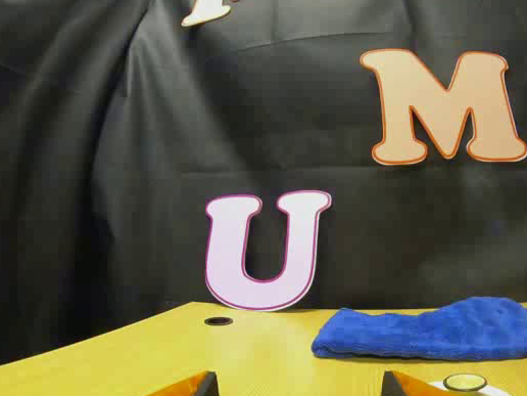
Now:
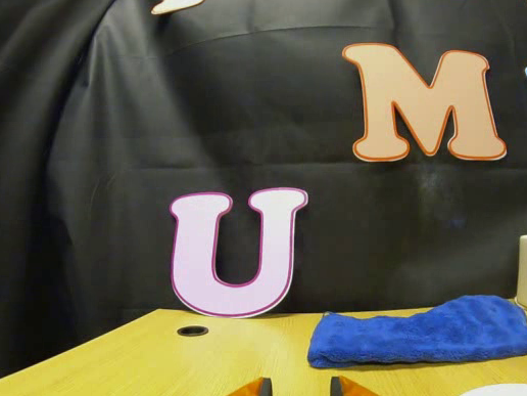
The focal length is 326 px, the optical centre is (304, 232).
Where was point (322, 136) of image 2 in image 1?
[344, 141]
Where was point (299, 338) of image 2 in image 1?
[312, 330]
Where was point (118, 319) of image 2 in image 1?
[153, 310]
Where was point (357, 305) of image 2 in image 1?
[377, 303]
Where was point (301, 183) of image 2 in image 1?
[326, 186]
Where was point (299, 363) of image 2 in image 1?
[308, 353]
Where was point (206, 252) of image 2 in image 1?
[237, 250]
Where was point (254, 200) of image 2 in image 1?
[282, 202]
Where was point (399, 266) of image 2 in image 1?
[419, 266]
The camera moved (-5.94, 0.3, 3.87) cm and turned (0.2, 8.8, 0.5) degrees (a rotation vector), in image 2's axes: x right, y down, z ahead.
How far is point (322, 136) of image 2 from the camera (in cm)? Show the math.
Same point in image 1: (344, 141)
Lens distortion: too large to triangulate
Depth ~ 69.0 cm
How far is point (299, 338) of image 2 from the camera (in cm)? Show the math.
Same point in image 1: (312, 330)
Lens distortion: too large to triangulate
Depth ~ 51.8 cm
